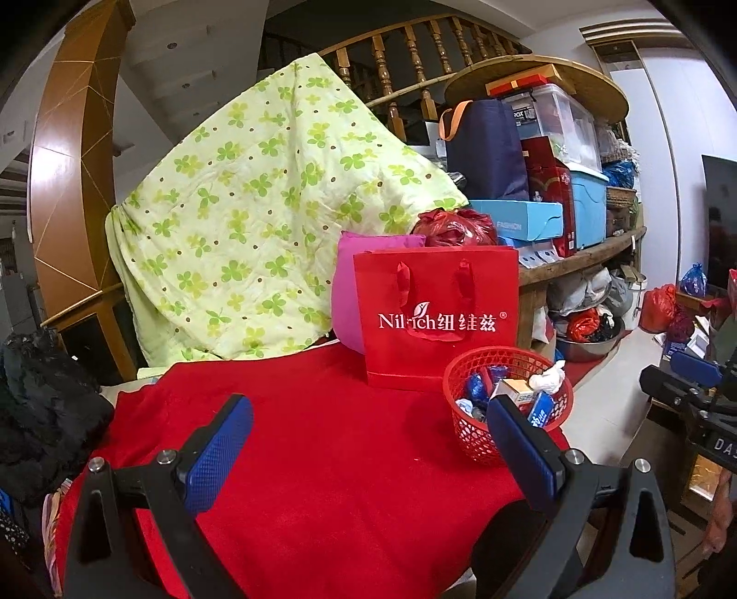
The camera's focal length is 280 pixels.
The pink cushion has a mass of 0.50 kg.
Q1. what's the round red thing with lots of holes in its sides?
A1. a plastic basket

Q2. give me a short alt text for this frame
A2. Robot grippers in a cluttered home room

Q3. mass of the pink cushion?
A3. 0.50 kg

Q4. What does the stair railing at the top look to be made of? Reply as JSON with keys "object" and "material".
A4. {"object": "stair railing", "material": "wood"}

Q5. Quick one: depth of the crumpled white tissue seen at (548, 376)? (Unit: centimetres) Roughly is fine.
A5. Estimated at 42 centimetres.

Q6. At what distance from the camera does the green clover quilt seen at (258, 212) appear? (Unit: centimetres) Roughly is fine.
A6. The camera is 110 centimetres from the green clover quilt seen at (258, 212).

